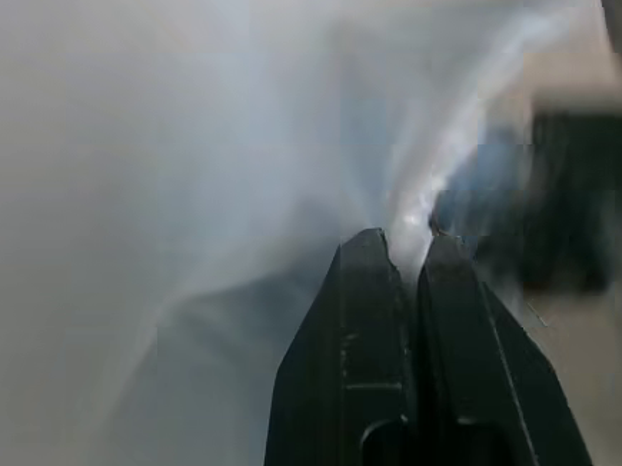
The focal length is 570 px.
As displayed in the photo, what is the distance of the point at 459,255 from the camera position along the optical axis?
0.077m

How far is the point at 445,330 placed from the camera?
6.5 centimetres

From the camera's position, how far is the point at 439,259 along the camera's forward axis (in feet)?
0.250

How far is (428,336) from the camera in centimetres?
6.6

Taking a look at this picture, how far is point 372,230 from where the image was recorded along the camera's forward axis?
8.4 cm

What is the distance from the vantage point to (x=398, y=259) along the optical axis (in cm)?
8.6

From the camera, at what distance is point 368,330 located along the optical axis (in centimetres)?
6.6

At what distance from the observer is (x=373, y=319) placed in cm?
6.7

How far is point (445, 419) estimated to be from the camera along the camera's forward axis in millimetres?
58
